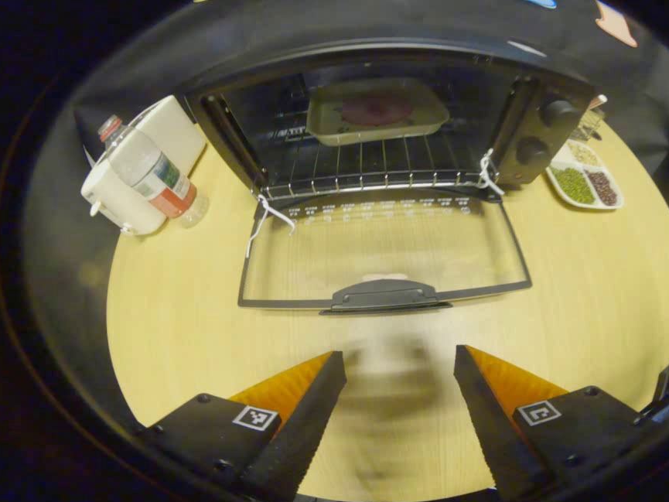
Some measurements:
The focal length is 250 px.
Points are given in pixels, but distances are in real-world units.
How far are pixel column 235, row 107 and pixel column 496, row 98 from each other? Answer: 24.1 centimetres or so.
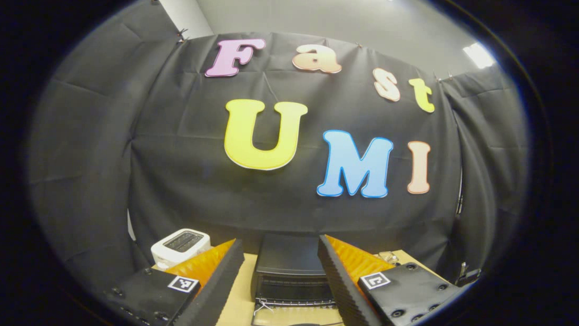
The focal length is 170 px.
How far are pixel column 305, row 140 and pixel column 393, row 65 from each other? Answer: 84.5 centimetres or so.
